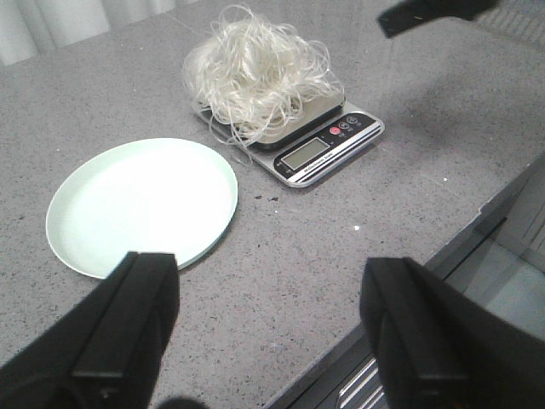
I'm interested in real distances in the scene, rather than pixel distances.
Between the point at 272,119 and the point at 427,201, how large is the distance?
18.5 cm

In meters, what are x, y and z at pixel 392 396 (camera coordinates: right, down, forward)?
(0.025, 0.044, 0.089)

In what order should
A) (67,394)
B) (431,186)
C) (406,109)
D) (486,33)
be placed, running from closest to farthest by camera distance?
(67,394), (431,186), (406,109), (486,33)

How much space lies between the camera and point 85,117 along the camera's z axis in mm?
549

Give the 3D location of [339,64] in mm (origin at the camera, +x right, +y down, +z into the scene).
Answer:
(97, -179, 617)

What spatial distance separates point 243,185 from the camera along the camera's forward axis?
1.469 feet

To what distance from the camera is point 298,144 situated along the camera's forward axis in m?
0.458

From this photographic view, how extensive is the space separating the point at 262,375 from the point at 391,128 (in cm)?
32.5

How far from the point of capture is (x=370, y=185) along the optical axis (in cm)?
44.2

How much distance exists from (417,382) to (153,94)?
564mm

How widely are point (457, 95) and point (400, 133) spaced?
115 mm

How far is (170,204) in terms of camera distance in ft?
1.396

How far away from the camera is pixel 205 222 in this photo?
40.3 centimetres

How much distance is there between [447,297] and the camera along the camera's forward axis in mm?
88

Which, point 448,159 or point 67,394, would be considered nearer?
point 67,394

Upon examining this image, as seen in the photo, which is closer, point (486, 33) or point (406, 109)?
point (406, 109)

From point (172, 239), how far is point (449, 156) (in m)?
0.312

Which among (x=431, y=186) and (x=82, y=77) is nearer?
(x=431, y=186)

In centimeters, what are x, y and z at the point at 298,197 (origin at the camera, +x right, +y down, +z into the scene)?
(2.6, 1.2, 43.4)

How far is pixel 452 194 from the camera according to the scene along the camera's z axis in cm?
42.8

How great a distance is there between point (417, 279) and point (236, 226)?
0.319 metres

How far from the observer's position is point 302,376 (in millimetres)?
312

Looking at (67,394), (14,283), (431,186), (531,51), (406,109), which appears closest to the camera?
(67,394)
